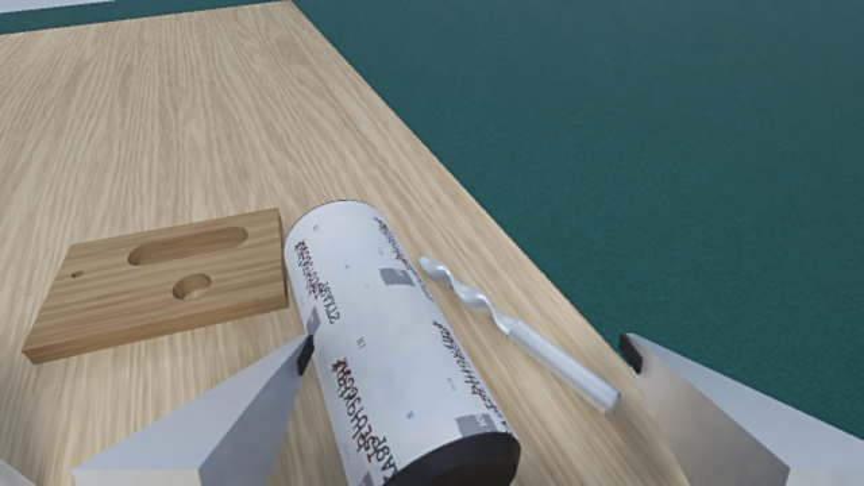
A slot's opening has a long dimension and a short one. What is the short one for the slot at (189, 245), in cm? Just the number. 2.1
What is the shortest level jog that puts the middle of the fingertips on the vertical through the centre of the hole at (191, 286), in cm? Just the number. 14.6
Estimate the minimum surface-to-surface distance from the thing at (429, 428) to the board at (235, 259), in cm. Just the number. 0.8
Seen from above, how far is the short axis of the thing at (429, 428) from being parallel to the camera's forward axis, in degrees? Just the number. 67
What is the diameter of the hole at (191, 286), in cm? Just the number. 1.9
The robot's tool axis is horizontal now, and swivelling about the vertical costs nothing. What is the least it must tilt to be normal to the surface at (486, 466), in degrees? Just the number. 0
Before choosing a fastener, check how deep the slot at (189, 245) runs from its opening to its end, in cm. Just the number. 0.9
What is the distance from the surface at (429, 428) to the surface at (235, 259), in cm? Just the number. 16.4
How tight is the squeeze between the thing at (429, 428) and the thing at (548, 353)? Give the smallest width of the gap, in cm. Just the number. 1.6
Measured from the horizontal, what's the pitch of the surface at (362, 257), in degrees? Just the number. 5
